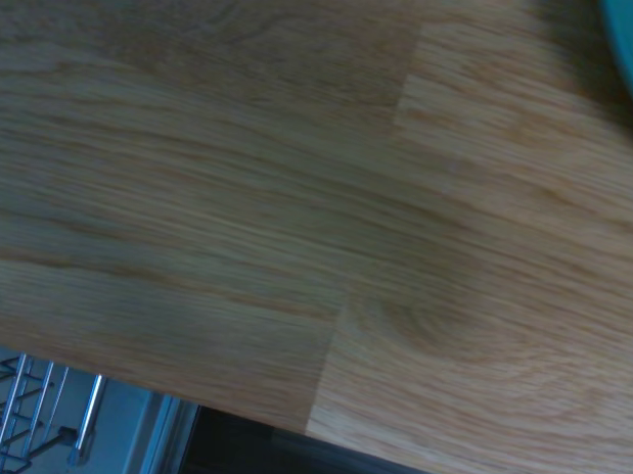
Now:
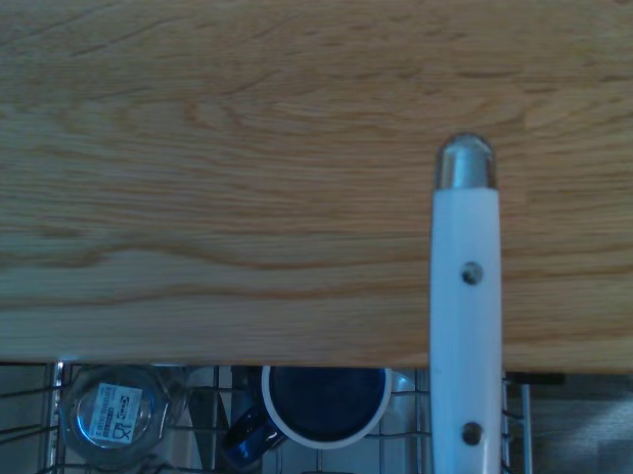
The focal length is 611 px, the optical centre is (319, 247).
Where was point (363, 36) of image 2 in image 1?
out of view
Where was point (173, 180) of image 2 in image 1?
out of view
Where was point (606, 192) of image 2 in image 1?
out of view
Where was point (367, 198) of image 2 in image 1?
out of view
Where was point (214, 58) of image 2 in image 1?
out of view
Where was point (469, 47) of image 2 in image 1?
out of view
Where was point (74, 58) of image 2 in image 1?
out of view
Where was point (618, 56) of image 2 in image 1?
out of view
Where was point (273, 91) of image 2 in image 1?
out of view
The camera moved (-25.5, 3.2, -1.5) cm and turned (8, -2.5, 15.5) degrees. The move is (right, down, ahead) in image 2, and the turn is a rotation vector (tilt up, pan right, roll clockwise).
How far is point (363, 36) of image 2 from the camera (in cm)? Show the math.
Same point in image 1: out of view, so can't triangulate
Depth by eye ~ 24.1 cm
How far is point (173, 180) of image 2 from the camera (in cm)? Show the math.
Same point in image 1: out of view, so can't triangulate
Depth by eye ~ 23.5 cm
